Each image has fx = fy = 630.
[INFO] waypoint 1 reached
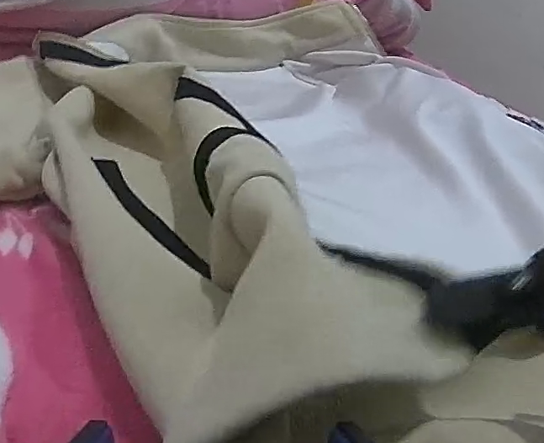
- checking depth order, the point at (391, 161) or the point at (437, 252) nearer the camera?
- The point at (437, 252).
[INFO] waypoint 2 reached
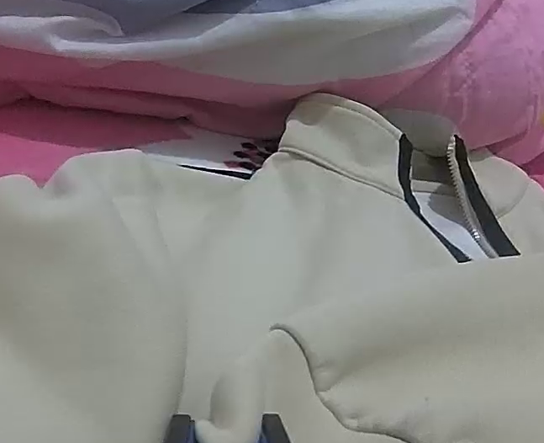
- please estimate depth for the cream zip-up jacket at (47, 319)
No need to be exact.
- Roughly 17 cm.
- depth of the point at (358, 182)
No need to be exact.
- Roughly 34 cm.
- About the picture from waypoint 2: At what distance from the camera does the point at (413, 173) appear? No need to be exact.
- Roughly 39 cm.
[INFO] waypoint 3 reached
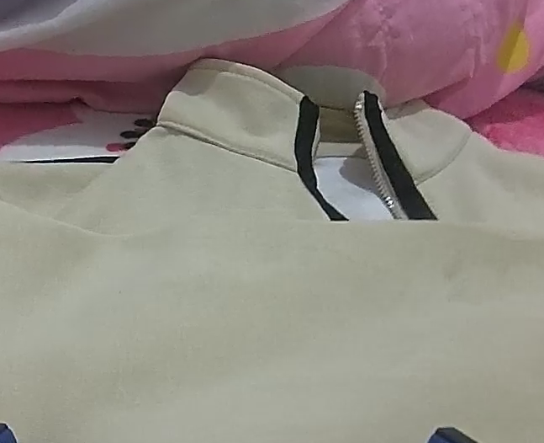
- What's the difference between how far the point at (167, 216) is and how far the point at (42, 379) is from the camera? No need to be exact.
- Roughly 10 cm.
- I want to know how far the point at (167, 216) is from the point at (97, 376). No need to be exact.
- Roughly 10 cm.
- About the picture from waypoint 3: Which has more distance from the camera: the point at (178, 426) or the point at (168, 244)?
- The point at (168, 244).
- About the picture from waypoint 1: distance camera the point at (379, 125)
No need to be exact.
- Roughly 58 cm.
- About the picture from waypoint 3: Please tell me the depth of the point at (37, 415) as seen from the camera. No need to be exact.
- Roughly 15 cm.
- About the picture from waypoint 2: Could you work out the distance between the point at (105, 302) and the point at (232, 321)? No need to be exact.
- Roughly 4 cm.
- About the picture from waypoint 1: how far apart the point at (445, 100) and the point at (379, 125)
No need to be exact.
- Roughly 7 cm.
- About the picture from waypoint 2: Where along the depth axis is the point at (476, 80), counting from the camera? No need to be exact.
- Roughly 41 cm.
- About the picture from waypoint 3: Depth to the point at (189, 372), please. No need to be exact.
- Roughly 18 cm.
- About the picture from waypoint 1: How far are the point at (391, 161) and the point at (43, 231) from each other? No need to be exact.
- Roughly 31 cm.
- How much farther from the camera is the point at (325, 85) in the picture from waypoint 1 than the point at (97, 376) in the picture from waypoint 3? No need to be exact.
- 51 cm.
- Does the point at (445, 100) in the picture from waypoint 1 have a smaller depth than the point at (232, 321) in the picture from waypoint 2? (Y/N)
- N.
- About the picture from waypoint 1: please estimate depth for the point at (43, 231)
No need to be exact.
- Roughly 29 cm.
